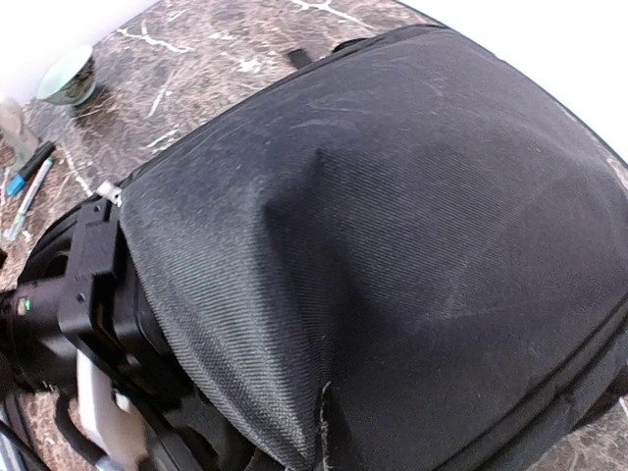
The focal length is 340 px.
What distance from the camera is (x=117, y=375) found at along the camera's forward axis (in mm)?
110

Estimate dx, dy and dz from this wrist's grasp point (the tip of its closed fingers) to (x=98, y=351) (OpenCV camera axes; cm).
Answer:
(-7.5, -1.0, 0.8)

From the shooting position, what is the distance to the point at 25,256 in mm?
336

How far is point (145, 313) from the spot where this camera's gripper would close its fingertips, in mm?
59

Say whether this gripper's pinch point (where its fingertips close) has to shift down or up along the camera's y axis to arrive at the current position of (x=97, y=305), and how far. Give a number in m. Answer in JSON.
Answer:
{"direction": "up", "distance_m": 0.028}

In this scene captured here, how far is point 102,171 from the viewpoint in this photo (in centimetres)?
36.2

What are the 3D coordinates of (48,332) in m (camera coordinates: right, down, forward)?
(-0.106, 0.040, 0.107)

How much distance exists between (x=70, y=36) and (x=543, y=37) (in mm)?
849

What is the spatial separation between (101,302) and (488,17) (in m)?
0.488

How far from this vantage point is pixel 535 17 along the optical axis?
0.885ft

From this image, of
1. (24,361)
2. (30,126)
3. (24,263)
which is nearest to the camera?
(24,361)

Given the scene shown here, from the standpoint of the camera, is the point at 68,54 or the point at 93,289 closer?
the point at 93,289

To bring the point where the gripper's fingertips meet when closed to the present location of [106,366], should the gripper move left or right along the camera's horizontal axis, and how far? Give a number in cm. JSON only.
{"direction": "left", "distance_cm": 7.6}

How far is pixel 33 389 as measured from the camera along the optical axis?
11.5cm

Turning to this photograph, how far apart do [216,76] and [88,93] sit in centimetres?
23.9

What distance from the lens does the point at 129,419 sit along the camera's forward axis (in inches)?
4.25

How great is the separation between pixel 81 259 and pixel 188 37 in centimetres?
48.2

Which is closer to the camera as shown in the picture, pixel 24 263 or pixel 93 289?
pixel 93 289

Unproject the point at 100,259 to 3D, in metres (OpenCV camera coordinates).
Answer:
(-0.074, 0.009, 0.106)

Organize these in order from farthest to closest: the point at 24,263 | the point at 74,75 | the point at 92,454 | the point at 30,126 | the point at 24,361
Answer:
1. the point at 30,126
2. the point at 74,75
3. the point at 24,263
4. the point at 24,361
5. the point at 92,454

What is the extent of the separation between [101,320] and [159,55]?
1.618 ft

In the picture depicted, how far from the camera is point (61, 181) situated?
0.374m

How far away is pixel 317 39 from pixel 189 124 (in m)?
0.198

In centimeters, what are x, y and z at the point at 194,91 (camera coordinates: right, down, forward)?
(-14.0, -18.3, 38.6)

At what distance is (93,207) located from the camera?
12.2cm

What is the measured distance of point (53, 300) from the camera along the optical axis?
0.113m

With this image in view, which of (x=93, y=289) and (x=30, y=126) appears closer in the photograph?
(x=93, y=289)
